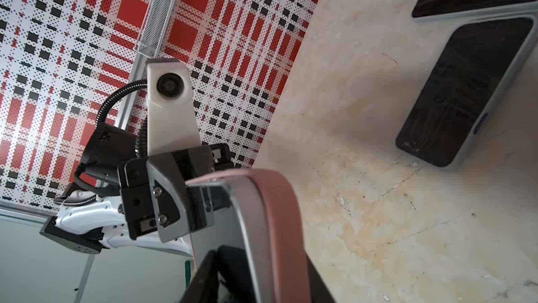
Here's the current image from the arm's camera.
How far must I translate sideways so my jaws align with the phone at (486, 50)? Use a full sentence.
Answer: The sideways correction needed to align the end effector with the phone at (486, 50) is 23.6 cm to the right.
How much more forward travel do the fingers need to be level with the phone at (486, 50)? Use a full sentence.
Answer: The phone at (486, 50) lies ahead of the gripper tips, along the gripper axis, by 17.3 cm.
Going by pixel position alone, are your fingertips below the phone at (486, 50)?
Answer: Yes.
